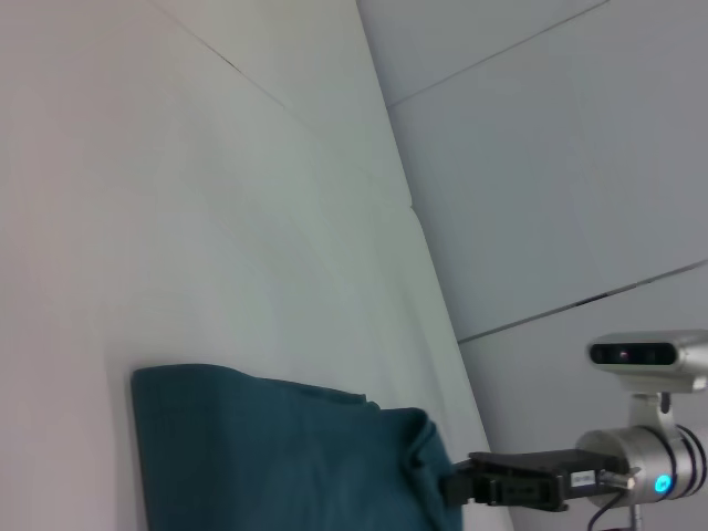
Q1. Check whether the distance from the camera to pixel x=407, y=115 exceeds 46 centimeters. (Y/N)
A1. Y.

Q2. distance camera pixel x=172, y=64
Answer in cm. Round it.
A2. Approx. 48 centimeters.

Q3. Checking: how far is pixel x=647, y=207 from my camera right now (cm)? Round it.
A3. Approx. 87 centimeters.

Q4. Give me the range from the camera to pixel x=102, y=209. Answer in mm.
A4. Approx. 350 millimeters.

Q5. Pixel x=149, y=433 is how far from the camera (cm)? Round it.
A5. Approx. 32 centimeters.

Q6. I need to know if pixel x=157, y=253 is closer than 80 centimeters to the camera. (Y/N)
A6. Y.

